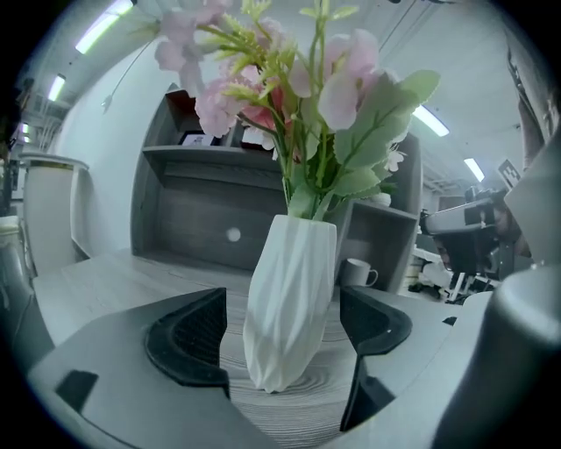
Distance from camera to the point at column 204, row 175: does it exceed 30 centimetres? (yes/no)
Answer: yes
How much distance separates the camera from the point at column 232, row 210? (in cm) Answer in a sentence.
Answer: Along the camera's viewing axis, the point at column 232, row 210 is 41.2 centimetres out.
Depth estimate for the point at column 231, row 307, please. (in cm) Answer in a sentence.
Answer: Along the camera's viewing axis, the point at column 231, row 307 is 24.6 centimetres out.
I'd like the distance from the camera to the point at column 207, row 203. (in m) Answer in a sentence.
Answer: The point at column 207, row 203 has a depth from the camera of 0.403 metres.
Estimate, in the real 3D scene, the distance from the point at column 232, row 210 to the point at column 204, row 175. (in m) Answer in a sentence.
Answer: distance from the point at column 232, row 210 to the point at column 204, row 175 is roughly 0.150 metres
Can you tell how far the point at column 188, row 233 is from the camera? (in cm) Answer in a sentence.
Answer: The estimated depth of the point at column 188, row 233 from the camera is 40.8 centimetres.
